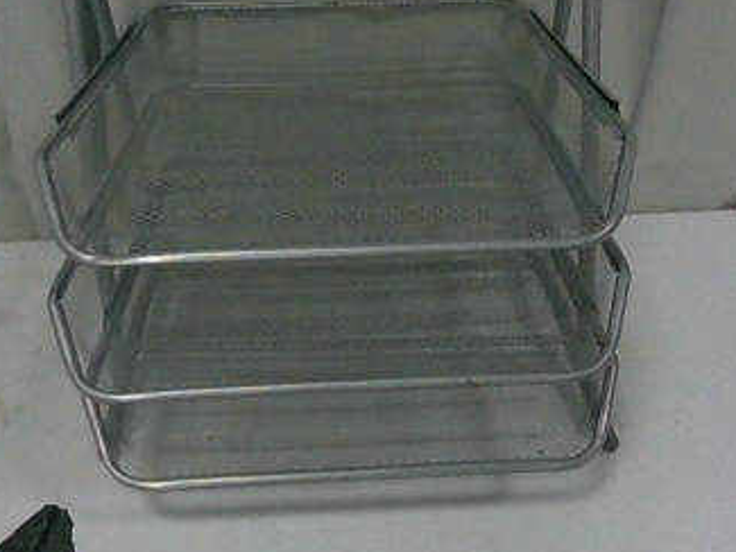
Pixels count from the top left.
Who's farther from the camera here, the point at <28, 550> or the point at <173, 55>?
the point at <173, 55>

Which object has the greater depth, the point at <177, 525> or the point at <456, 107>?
the point at <456, 107>

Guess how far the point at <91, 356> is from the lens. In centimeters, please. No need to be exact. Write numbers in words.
forty-four centimetres

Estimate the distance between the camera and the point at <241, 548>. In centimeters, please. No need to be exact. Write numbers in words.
forty-five centimetres

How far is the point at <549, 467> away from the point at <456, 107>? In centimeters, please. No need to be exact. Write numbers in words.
thirty-five centimetres

